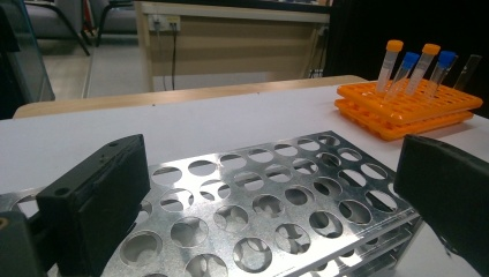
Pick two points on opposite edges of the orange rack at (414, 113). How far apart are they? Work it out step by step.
Actual span ≈ 24.3 cm
Edge pixels: (341, 113), (479, 107)
Span in the image = √((479 - 341)² + (113 - 107)²) = 138 px
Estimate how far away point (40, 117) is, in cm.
34.5
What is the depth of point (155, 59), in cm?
148.9
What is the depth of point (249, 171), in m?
0.171
